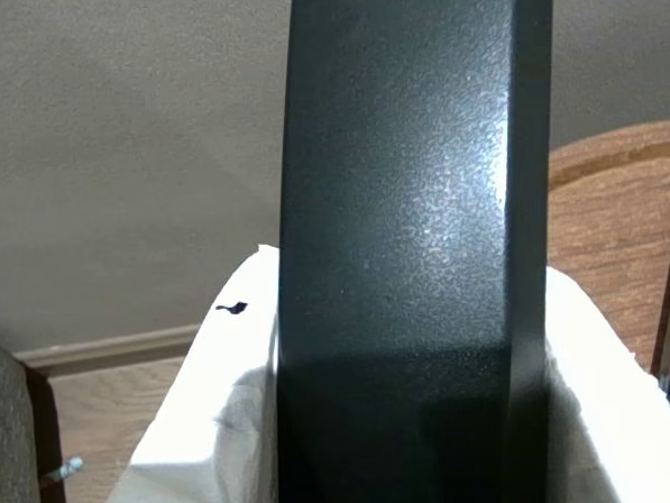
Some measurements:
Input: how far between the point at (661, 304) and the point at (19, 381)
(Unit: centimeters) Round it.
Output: Approx. 68 centimeters
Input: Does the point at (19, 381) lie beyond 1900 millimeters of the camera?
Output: No
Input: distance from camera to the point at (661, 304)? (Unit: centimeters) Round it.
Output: Approx. 34 centimeters
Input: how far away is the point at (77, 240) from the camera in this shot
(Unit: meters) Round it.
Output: Approx. 0.59 meters
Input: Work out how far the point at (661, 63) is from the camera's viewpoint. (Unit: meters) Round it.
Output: Approx. 0.49 meters
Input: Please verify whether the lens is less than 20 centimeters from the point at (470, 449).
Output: Yes
